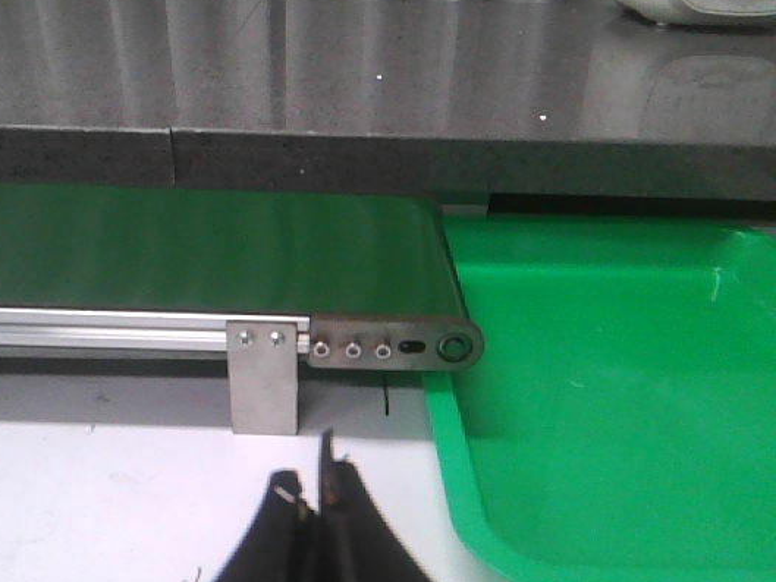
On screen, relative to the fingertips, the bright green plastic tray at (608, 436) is higher.
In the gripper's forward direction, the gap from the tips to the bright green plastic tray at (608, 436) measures 231 millimetres.
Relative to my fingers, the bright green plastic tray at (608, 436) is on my right.
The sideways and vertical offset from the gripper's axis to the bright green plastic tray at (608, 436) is 151 millimetres to the right and 112 millimetres down.
